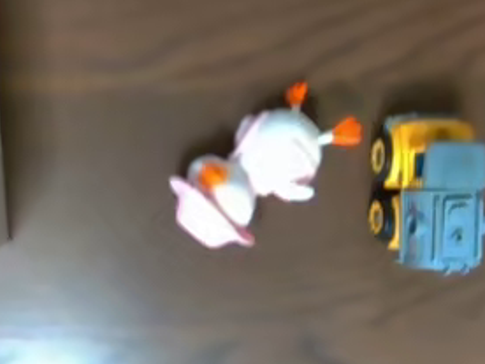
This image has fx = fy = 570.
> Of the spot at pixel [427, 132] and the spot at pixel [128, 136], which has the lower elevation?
The spot at pixel [128, 136].
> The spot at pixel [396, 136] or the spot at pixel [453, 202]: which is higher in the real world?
The spot at pixel [453, 202].
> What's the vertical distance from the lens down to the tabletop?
40.3 cm.
